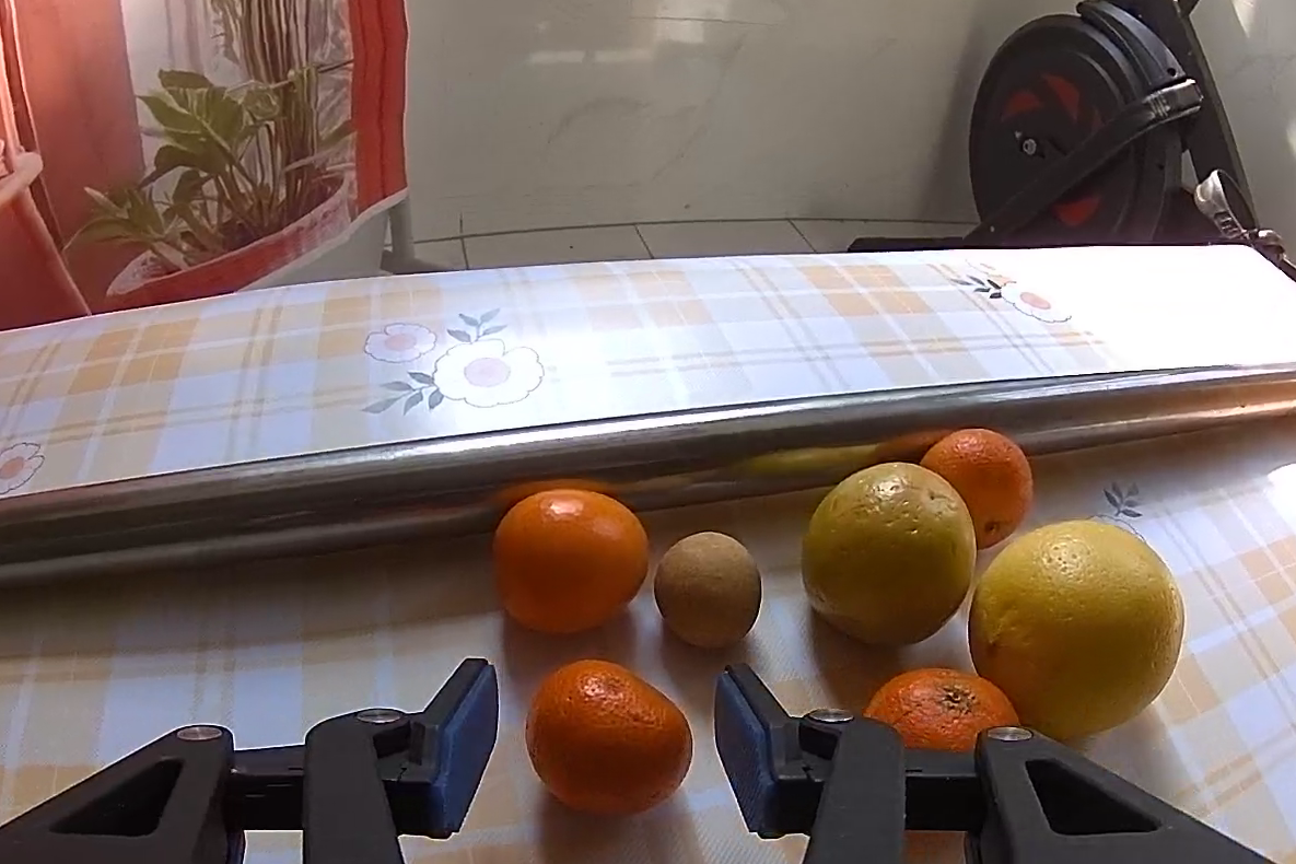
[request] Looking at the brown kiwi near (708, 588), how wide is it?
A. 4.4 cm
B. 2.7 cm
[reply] B. 2.7 cm
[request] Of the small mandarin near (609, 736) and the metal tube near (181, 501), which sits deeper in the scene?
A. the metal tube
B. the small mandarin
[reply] A. the metal tube
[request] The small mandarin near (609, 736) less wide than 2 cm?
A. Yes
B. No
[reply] B. No
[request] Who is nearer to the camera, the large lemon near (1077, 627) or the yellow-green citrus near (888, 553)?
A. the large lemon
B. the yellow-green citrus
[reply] A. the large lemon
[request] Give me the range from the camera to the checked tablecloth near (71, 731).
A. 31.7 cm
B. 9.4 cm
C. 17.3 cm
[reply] C. 17.3 cm
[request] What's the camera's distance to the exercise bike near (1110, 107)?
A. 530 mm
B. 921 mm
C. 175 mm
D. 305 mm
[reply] B. 921 mm
